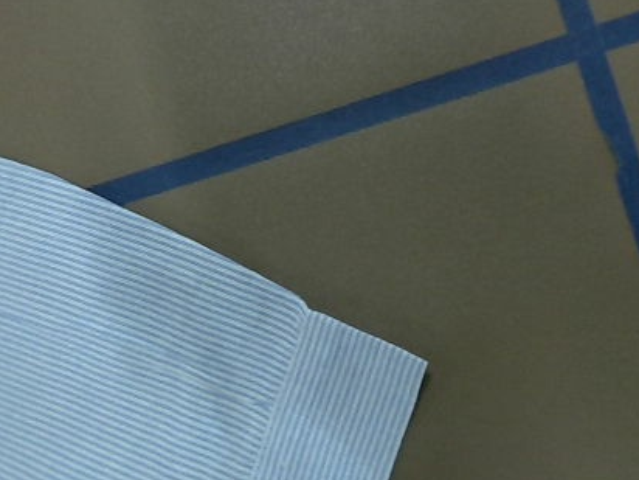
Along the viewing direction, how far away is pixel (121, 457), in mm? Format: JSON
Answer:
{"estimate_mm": 251}
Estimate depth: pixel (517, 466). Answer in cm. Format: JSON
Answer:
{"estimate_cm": 23.6}
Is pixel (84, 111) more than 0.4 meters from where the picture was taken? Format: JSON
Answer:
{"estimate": false}
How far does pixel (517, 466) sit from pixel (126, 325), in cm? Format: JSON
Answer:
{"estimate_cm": 14.4}
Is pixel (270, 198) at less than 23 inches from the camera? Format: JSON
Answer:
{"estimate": true}
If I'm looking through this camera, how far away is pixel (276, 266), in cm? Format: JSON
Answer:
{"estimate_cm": 25.4}
